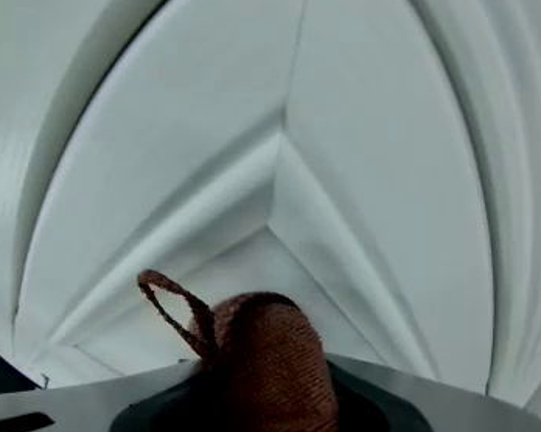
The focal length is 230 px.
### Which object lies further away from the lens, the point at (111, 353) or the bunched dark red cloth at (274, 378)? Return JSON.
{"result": "point at (111, 353)"}

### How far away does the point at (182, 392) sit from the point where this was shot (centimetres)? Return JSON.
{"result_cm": 6.1}

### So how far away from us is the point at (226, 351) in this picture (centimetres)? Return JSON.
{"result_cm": 7.6}

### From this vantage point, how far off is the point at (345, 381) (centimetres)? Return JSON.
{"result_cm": 7.0}

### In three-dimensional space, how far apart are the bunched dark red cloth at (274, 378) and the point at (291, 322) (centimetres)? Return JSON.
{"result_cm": 2.2}

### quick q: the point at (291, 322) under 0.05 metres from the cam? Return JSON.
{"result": false}

